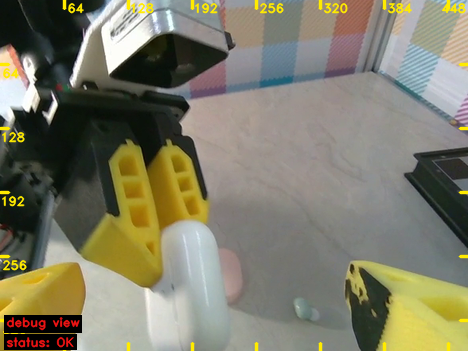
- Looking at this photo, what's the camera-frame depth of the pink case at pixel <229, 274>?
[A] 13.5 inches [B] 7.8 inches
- [A] 13.5 inches
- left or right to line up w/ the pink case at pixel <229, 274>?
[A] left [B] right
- [B] right
